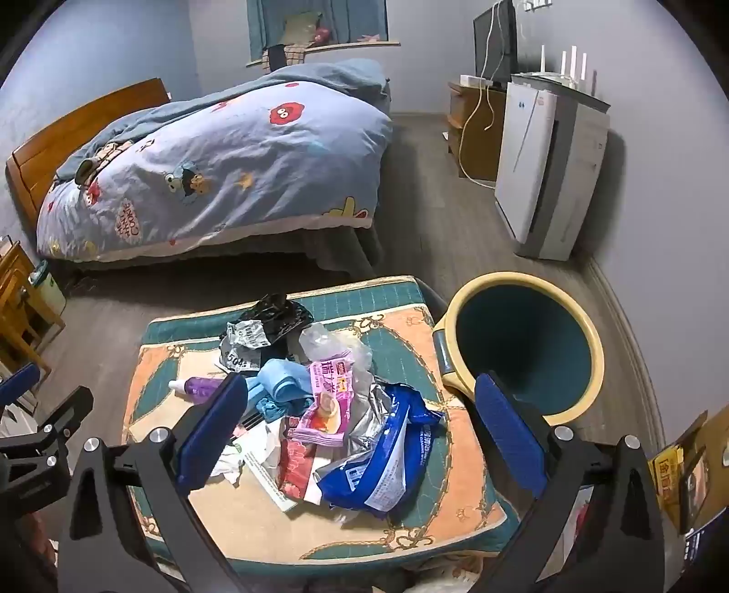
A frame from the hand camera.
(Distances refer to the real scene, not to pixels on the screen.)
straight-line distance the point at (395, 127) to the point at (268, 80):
1.936 metres
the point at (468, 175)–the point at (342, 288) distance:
1.186 metres
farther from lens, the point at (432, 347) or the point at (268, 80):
The point at (268, 80)
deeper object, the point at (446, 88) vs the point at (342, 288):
The point at (446, 88)
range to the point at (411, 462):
0.247 metres
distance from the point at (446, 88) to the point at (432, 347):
2.969 metres
